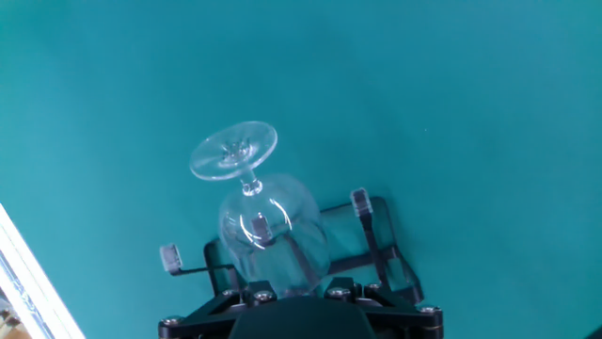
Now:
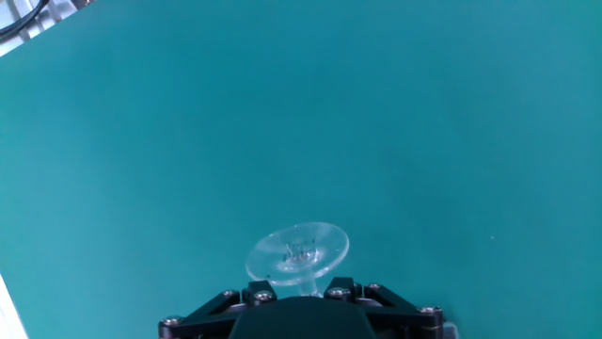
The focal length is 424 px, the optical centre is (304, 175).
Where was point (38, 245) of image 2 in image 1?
[31, 180]
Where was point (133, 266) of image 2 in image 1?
[116, 190]
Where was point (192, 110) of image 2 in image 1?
[150, 43]
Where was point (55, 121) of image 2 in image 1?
[28, 68]
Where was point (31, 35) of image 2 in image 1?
out of view
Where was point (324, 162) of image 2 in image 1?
[275, 80]
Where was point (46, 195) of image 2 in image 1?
[31, 135]
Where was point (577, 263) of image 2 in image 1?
[507, 148]
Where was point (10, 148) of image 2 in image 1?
out of view
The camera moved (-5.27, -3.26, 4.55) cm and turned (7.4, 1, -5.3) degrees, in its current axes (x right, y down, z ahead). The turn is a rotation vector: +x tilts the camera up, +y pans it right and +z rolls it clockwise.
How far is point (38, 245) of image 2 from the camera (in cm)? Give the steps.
Same point in image 1: (31, 180)
Lens distortion: small
Without the rotation = (31, 180) rotated by (-7.4, -1, 5.3) degrees = (17, 209)
Disparity in y = 209 - 245 = -36 px
Pixels from centre = 209 - 175 = 34 px
Depth = (focal length * move down - pixels from centre * move ahead) / disparity = (424 * (-3.26) - 34 * 4.55) / (-36) = (-1382.24 - 154.7) / (-36) = -1536.94 / (-36) = 42.7 cm
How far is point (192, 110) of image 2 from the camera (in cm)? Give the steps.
Same point in image 1: (150, 43)
Lens distortion: small
Without the rotation = (150, 43) rotated by (-7.4, -1, 5.3) degrees = (157, 87)
Disparity in x = 157 - 192 = -35 px
Pixels from centre = 157 - 304 = -147 px
Depth = (focal length * move right - pixels from centre * move ahead) / disparity = (424 * (-5.27) - (-147) * 4.55) / (-35) = (-2234.48 - (-668.85)) / (-35) = -1565.63 / (-35) = 44.7 cm
